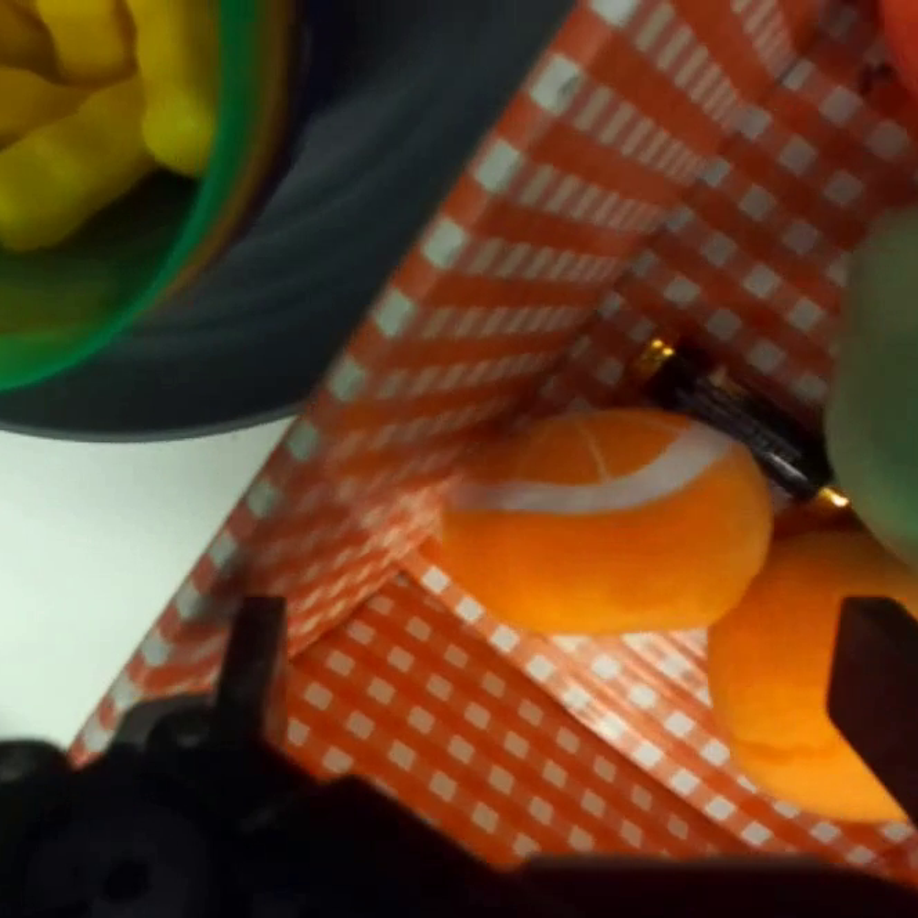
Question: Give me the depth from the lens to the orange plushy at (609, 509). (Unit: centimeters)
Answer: Roughly 17.7cm from the viewpoint.

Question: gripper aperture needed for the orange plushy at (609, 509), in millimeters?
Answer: roughly 40mm

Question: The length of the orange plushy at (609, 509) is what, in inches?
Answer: That's around 2.3in.

